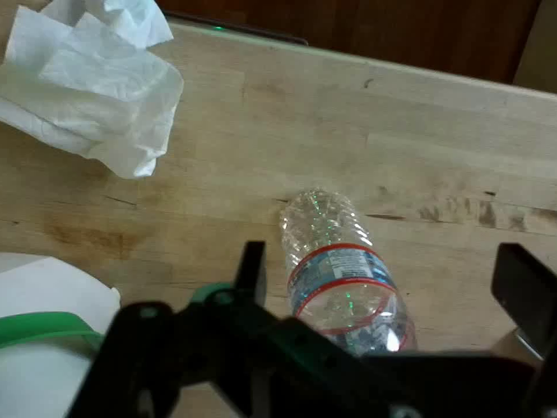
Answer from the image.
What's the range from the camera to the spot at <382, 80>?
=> 309 millimeters from the camera.
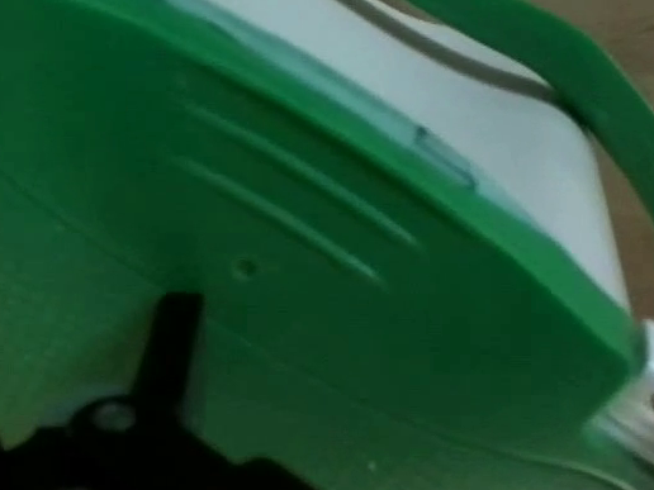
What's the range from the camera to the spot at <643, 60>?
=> 357 millimeters from the camera.
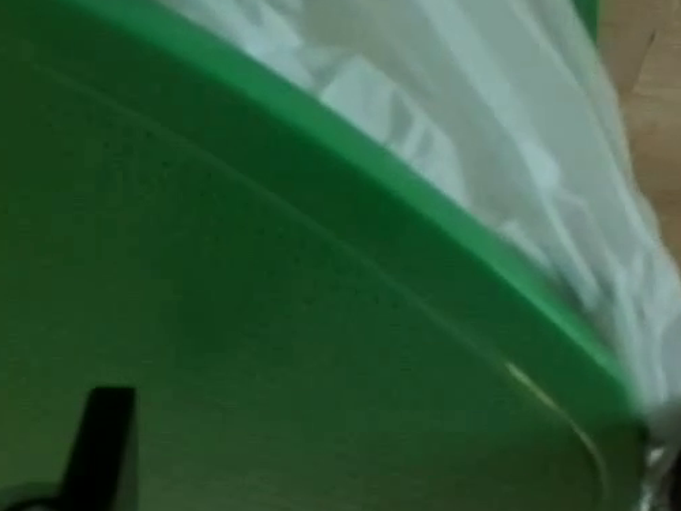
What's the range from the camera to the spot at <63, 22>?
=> 139 millimeters from the camera.
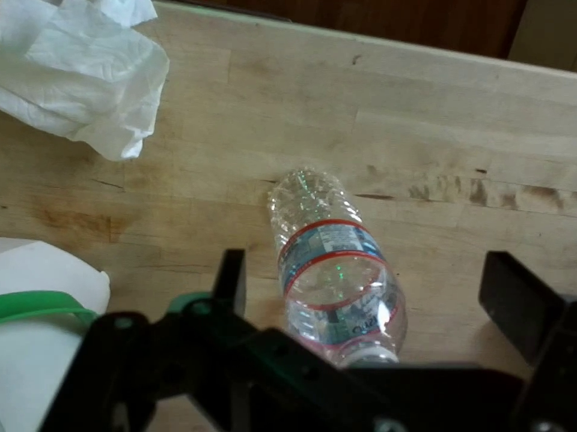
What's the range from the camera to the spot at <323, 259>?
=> 226 millimeters from the camera.
